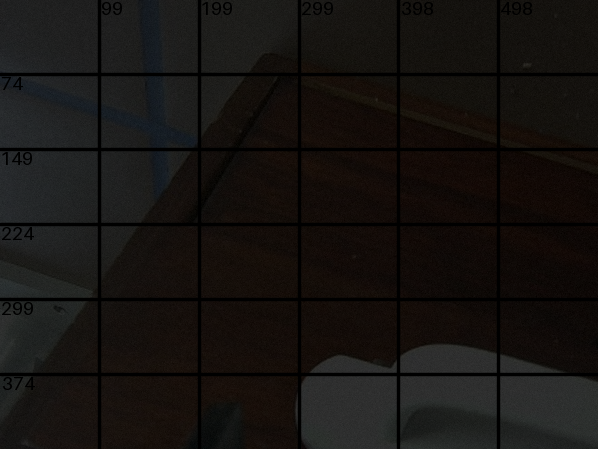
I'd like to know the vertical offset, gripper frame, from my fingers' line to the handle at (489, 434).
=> Roughly 0.008 meters down.
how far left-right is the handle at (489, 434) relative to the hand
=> For the handle at (489, 434): 0.014 meters right.
